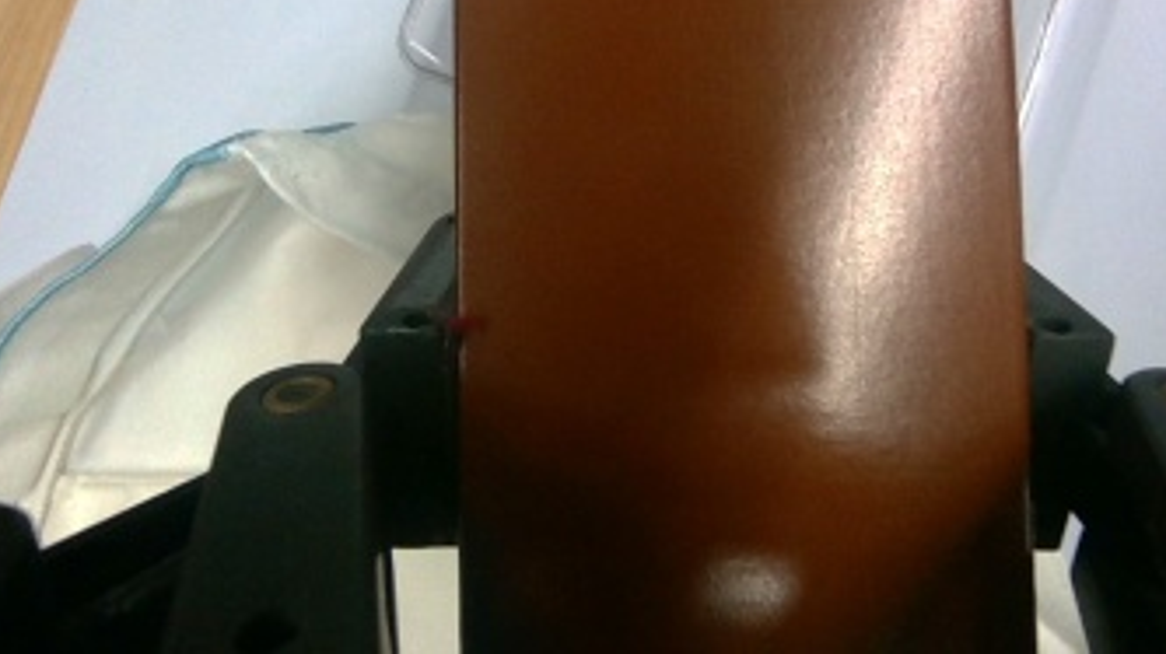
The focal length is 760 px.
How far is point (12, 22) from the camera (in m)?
0.327
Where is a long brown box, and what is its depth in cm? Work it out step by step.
Location: (747, 375)
Endpoints: (463, 235), (1016, 229)
Size in the image = √((1016 − 463)² + (235 − 229)²) = 553 px
Actual size ≈ 5.4 cm
Distance = focal length × actual size ÷ size in the image = 760 × 5.4 ÷ 553 = 7.4 cm
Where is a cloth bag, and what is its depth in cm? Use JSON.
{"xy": [96, 365], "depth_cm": 19.7}
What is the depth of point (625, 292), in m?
0.075
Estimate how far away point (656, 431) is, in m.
0.074
